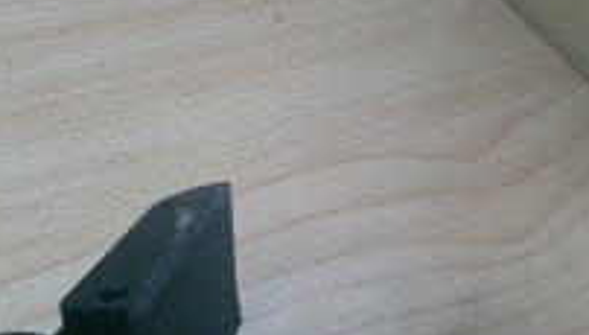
[request] Guess how far pixel (x=190, y=59) is from the lens. (Unit: cm)
[reply] 18.1 cm
[request] Guess how far pixel (x=555, y=155) is from the lens. (Unit: cm)
[reply] 15.1 cm
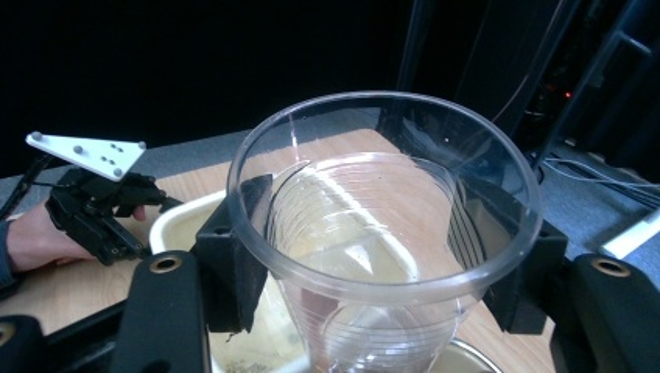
[request] Guess how far pixel (x=417, y=55) is from the lens. (Unit: cm)
[reply] 149.5 cm
[request] Guess how far pixel (x=98, y=16) is from the lens. (Unit: cm)
[reply] 102.9 cm
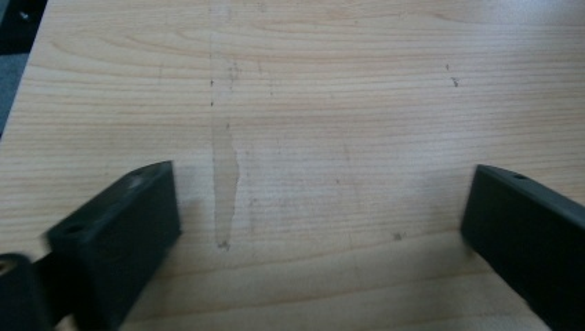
[request] Guess how far pixel (x=180, y=105) is from the lens. (Unit: cm)
[reply] 11.5 cm
[request] Guess how far pixel (x=547, y=127) is from the lens. (Unit: cm)
[reply] 11.1 cm
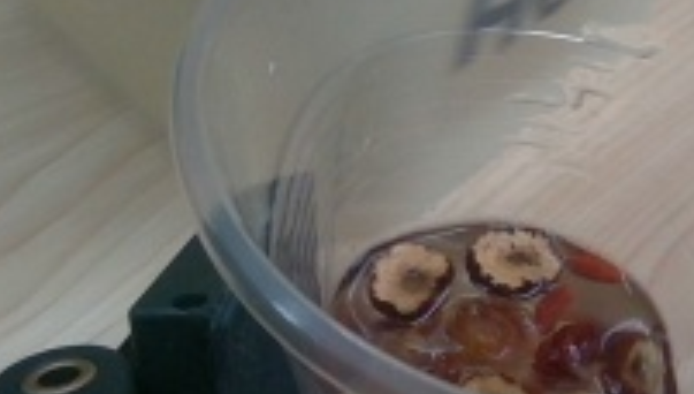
[request] Guess how far pixel (x=105, y=95) is from the lens. (Unit: cm)
[reply] 20.0 cm
[request] Guess how far pixel (x=157, y=202) is from the lens. (Unit: cm)
[reply] 17.8 cm
